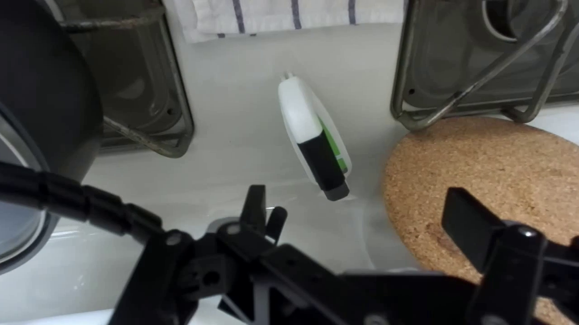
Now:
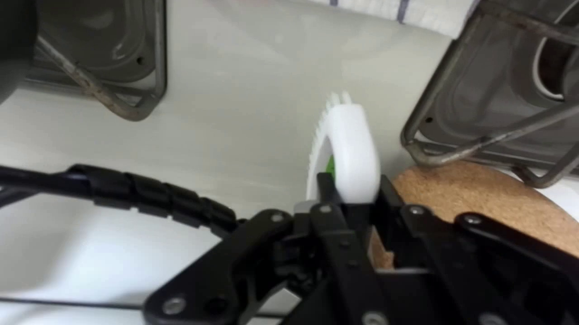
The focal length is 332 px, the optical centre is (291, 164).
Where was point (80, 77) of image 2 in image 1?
[133, 135]
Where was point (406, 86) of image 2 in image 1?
[380, 70]
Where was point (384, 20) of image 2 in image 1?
[343, 26]
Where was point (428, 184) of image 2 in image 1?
[423, 145]
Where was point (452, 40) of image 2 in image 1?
[403, 24]
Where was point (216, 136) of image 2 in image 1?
[241, 152]
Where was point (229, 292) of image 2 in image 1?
on the gripper
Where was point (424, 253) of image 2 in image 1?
on the gripper
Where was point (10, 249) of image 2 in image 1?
[109, 285]
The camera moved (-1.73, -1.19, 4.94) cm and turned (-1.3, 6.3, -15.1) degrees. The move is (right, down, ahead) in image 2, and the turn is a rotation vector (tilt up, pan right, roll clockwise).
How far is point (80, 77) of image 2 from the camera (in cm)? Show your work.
Same point in image 1: (133, 135)
Lens distortion: small
With the camera's turn undone = (133, 135) rotated by (1.3, -6.3, 15.1) degrees = (101, 78)
Shift in x = 101 - 80 = 21 px
Pixels from centre = 101 - 291 = -190 px
Depth = (focal length × move right - pixels from centre × move ahead) / shift = (332 × (-1.73) - (-190) × 4.94) / 21 = (-574.36 - (-938.6)) / 21 = 364.24 / 21 = 17.3 cm
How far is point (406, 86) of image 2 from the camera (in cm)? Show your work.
Same point in image 1: (380, 70)
Lens distortion: small
With the camera's turn undone = (380, 70) rotated by (1.3, -6.3, 15.1) degrees = (364, 86)
Shift in x = 364 - 406 = -42 px
Pixels from centre = 364 - 291 = 73 px
Depth = (focal length × move right - pixels from centre × move ahead) / shift = (332 × (-1.73) - 73 × 4.94) / (-42) = (-574.36 - 360.62) / (-42) = -934.98 / (-42) = 22.3 cm
